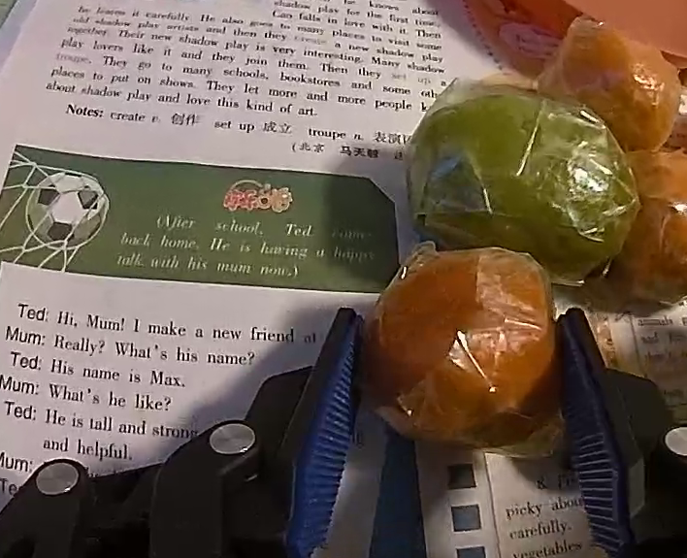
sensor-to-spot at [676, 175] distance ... 0.131 m
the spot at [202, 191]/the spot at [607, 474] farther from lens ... the spot at [202, 191]
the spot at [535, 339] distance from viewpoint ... 0.105 m
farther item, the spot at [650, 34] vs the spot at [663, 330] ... the spot at [650, 34]
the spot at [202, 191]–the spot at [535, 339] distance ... 0.087 m
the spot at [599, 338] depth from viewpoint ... 0.144 m
